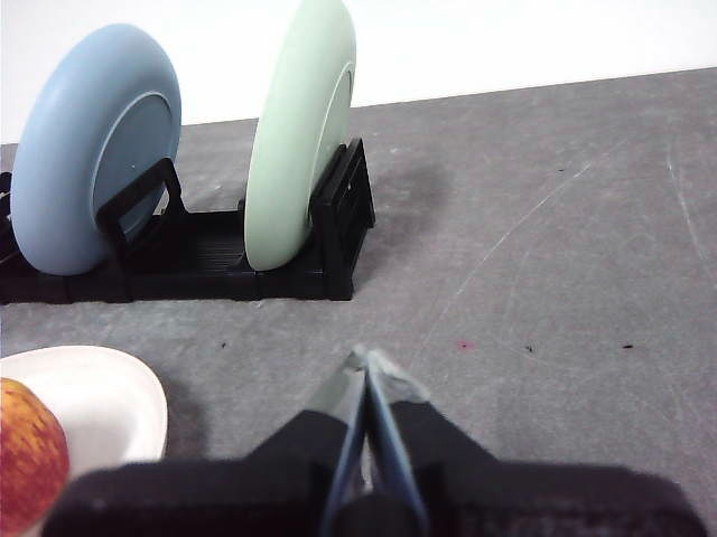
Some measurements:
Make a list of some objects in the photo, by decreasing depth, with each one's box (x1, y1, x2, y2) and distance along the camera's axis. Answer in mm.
1. black dish rack: [0, 139, 375, 303]; 444 mm
2. white plate: [11, 25, 180, 275]; 330 mm
3. white plate: [0, 346, 167, 479]; 292 mm
4. white plate: [244, 0, 356, 270]; 280 mm
5. red yellow apple: [0, 378, 69, 537]; 226 mm

